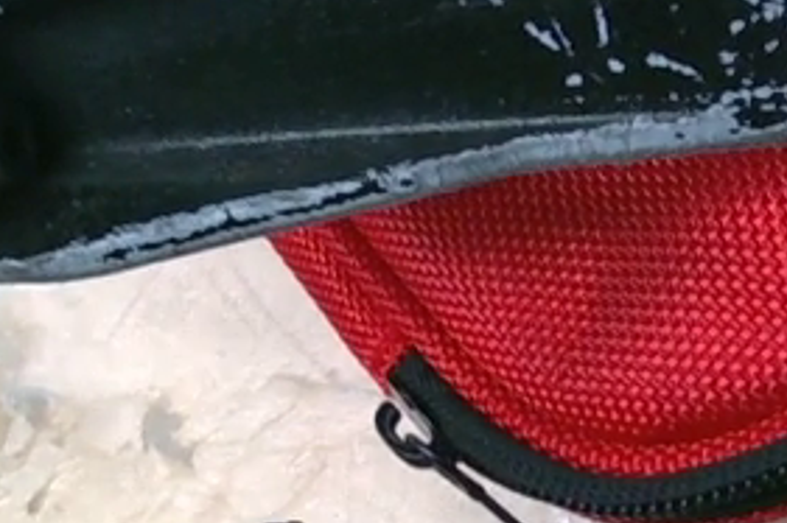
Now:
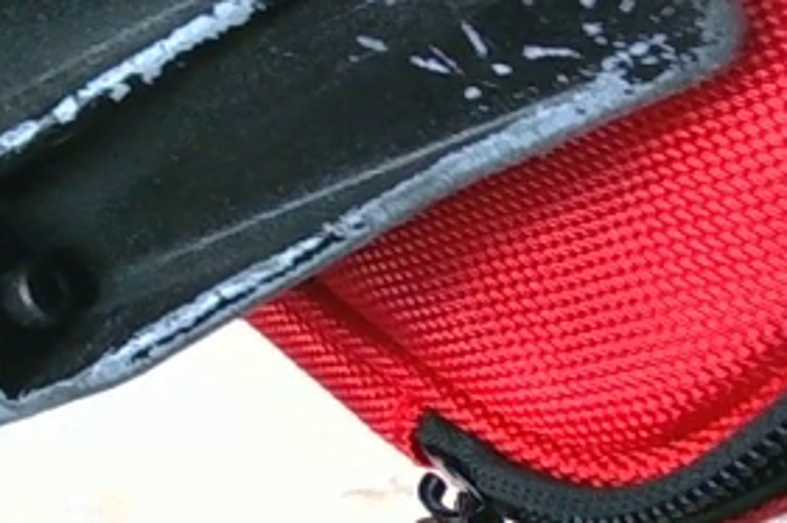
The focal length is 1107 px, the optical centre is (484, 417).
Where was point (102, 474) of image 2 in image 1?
[6, 299]
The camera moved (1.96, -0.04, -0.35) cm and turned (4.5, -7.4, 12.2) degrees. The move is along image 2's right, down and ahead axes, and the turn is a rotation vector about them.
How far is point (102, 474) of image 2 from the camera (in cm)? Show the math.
Same point in image 1: (6, 299)
Lens distortion: small
Without the rotation = (6, 299) rotated by (-4.5, 7.4, -12.2) degrees = (163, 473)
Shift in x = 163 − 102 = 61 px
Pixels from centre = 163 − 484 = -321 px
Depth = (focal length × move right − pixels from centre × move ahead) ÷ shift = (1107 × 1.96 − (-321) × (-0.35)) ÷ 61 = (2169.72 − 112.35) ÷ 61 = 2057.37 ÷ 61 = 33.7 cm
